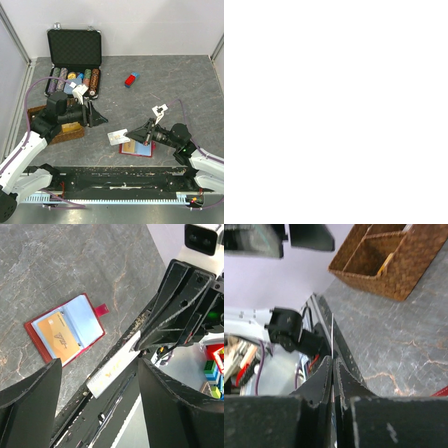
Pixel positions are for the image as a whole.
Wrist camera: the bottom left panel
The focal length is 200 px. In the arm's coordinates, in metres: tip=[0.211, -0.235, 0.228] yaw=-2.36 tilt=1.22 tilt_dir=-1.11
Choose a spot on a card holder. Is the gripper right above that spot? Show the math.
Card holder: at (41, 345)
Where the gripper would land: (7, 372)
Gap right in the image ≈ 0.051 m
Gap up in the image ≈ 0.048 m
Image right, in the arm's axes = (cos(yaw), sin(yaw)) = (cos(-2.36), sin(-2.36)) = (-0.710, -0.704)
Image up, in the arm's axes = (-sin(yaw), cos(yaw)) = (0.704, -0.710)
Move = gap right × image right + gap up × image up = 0.051 × (-0.710, -0.704) + 0.048 × (0.704, -0.710) = (-0.002, -0.070) m
Goal = tip + move = (0.211, -0.235) + (-0.002, -0.070) = (0.209, -0.305) m
Distance to move = √((-0.002)² + (-0.070)²) = 0.070 m
Lined up (within 0.02 m)? 0.070 ≥ 0.02, so no
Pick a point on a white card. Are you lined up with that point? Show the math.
White card: at (114, 371)
Where the gripper would land: (7, 372)
Gap right in the image ≈ 0.076 m
Gap up in the image ≈ -0.002 m
Image right, in the arm's axes = (cos(yaw), sin(yaw)) = (cos(-2.36), sin(-2.36)) = (-0.710, -0.704)
Image up, in the arm's axes = (-sin(yaw), cos(yaw)) = (0.704, -0.710)
Move = gap right × image right + gap up × image up = 0.076 × (-0.710, -0.704) + (-0.002) × (0.704, -0.710) = (-0.055, -0.052) m
Goal = tip + move = (0.211, -0.235) + (-0.055, -0.052) = (0.156, -0.287) m
Distance to move = √((-0.055)² + (-0.052)²) = 0.076 m
Lined up (within 0.02 m)? 0.076 ≥ 0.02, so no
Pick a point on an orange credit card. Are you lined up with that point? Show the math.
Orange credit card: at (59, 338)
Where the gripper would land: (7, 372)
Gap right in the image ≈ 0.082 m
Gap up in the image ≈ 0.065 m
Image right, in the arm's axes = (cos(yaw), sin(yaw)) = (cos(-2.36), sin(-2.36)) = (-0.710, -0.704)
Image up, in the arm's axes = (-sin(yaw), cos(yaw)) = (0.704, -0.710)
Move = gap right × image right + gap up × image up = 0.082 × (-0.710, -0.704) + 0.065 × (0.704, -0.710) = (-0.012, -0.104) m
Goal = tip + move = (0.211, -0.235) + (-0.012, -0.104) = (0.199, -0.339) m
Distance to move = √((-0.012)² + (-0.104)²) = 0.105 m
Lined up (within 0.02 m)? 0.105 ≥ 0.02, so no
